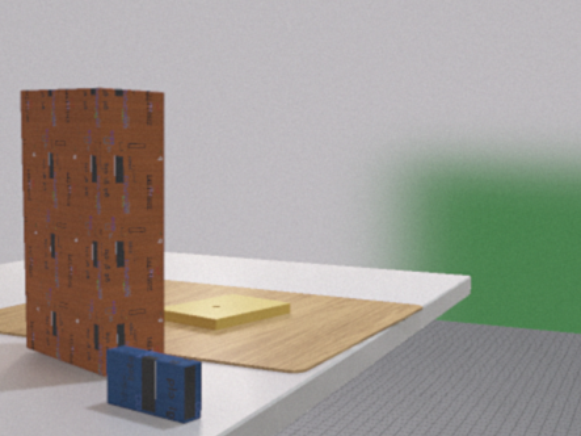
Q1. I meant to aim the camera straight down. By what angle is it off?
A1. 85 deg

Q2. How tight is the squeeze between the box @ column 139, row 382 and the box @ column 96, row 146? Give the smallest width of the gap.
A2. 2.1 inches

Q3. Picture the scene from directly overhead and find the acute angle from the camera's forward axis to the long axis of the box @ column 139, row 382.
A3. 53 deg

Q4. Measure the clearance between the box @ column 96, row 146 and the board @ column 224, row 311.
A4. 4.2 inches

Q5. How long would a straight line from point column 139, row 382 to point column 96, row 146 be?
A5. 7.1 inches

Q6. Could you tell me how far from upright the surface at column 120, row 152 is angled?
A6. 0 deg

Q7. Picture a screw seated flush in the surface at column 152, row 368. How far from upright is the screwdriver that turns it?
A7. 89 deg

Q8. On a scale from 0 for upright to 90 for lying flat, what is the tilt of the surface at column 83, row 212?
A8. 0 deg

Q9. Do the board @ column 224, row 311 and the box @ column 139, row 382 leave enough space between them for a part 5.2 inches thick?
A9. Yes

